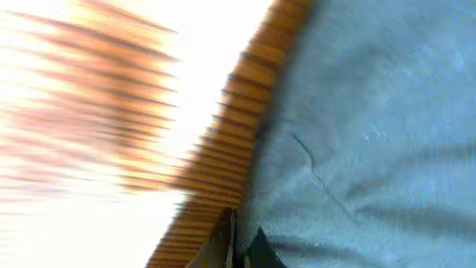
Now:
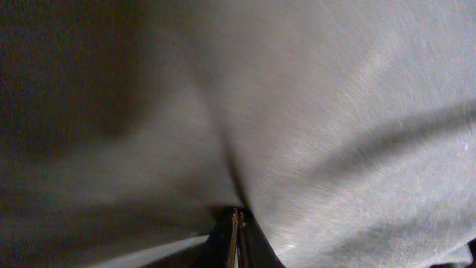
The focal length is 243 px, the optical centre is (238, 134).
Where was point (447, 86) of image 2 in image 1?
out of view
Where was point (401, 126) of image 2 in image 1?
out of view
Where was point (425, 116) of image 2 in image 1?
out of view
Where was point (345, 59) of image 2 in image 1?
out of view
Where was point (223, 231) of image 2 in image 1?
on the gripper
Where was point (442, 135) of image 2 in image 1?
out of view
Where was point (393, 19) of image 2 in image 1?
out of view
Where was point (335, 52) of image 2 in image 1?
out of view
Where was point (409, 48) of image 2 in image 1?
out of view
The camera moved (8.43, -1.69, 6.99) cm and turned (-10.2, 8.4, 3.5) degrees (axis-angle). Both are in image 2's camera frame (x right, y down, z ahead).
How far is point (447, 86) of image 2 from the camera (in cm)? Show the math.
Same point in image 1: out of view, so can't triangulate
Depth by eye ≈ 12.1 cm
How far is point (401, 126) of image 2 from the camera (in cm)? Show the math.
Same point in image 1: out of view, so can't triangulate
Depth by eye ≈ 11.8 cm
